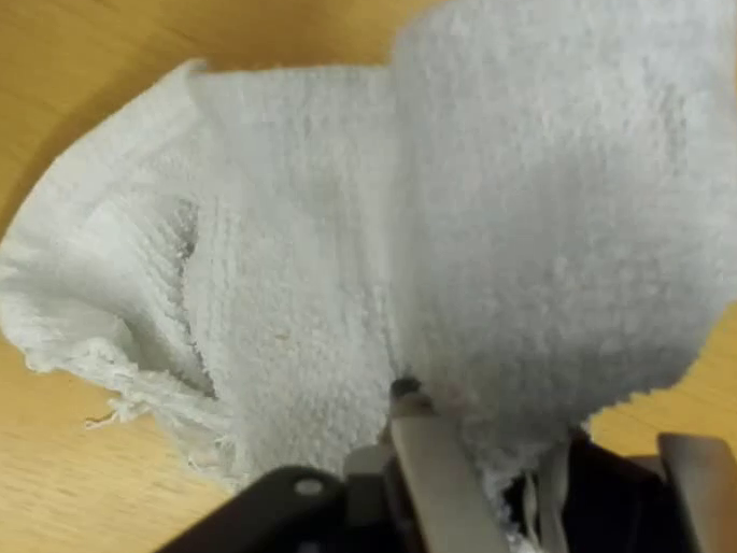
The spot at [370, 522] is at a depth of 117 mm.
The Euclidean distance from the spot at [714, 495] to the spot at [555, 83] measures 70 mm.
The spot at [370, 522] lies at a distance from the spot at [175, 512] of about 230 mm.
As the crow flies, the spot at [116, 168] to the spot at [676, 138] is 178 mm.
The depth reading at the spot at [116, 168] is 253 mm.
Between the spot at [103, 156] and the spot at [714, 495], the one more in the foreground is the spot at [714, 495].
